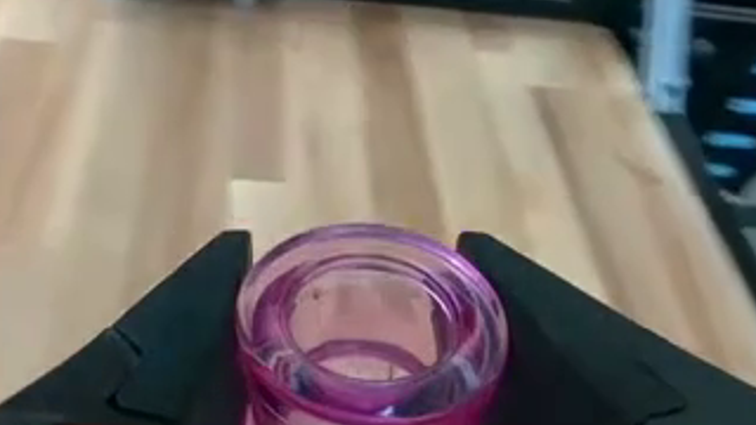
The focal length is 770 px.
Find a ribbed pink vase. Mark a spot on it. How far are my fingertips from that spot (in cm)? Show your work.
Where the fingertips would meet: pixel (366, 270), depth ≈ 11.0 cm
Ribbed pink vase: pixel (372, 322), depth ≈ 9.3 cm
Forward = object depth - fingertip depth = 9.3 - 11.0 = -1.7 cm
Right of the fingertips ≈ -0.1 cm
Down from the fingertips ≈ 0.4 cm
Distance = sqrt(forward^2 + right^2 + down^2) = sqrt((-1.7)^2 + (-0.1)^2 + 0.4^2) = 1.7 cm
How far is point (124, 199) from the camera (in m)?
0.447
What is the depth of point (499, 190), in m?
0.495
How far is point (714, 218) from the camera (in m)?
0.503
